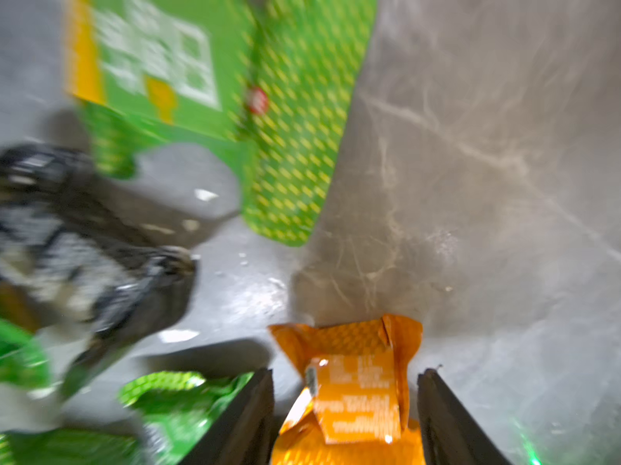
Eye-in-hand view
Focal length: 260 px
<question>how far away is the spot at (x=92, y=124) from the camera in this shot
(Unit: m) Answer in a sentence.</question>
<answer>Relative to the camera, the spot at (x=92, y=124) sits at a depth of 0.078m.</answer>
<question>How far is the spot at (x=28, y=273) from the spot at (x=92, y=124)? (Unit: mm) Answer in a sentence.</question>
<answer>The real-world distance between the spot at (x=28, y=273) and the spot at (x=92, y=124) is approximately 55mm.</answer>
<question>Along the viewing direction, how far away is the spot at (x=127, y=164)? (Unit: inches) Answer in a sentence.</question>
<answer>The distance from the camera to the spot at (x=127, y=164) is 3.5in.</answer>
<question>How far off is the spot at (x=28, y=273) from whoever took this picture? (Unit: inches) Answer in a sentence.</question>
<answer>The camera is separated from the spot at (x=28, y=273) by 3.8in.</answer>
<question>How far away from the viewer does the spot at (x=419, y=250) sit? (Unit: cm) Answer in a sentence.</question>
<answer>The spot at (x=419, y=250) appears at a camera distance of 9.5cm.</answer>
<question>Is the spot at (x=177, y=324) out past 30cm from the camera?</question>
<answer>no</answer>
